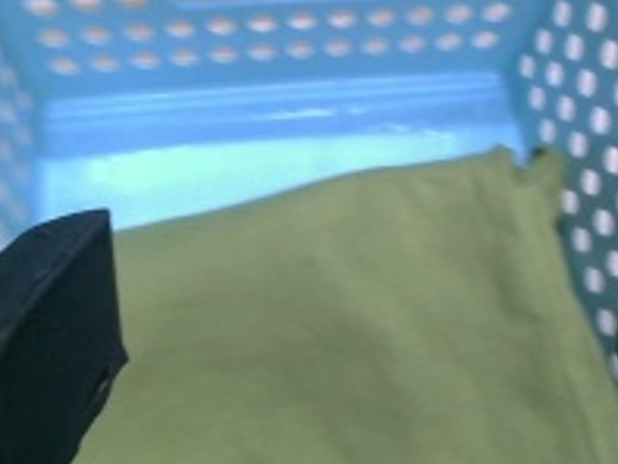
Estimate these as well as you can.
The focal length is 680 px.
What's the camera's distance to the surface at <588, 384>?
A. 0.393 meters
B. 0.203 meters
B

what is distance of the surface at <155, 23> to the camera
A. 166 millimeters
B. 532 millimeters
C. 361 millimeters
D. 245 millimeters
D

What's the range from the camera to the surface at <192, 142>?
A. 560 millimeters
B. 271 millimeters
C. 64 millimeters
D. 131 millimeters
B

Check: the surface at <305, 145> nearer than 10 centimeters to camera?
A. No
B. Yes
A

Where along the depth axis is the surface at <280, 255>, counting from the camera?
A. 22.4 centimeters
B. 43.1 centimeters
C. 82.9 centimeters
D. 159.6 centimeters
A

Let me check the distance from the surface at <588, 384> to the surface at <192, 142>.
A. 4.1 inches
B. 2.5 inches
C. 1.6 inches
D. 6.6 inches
D

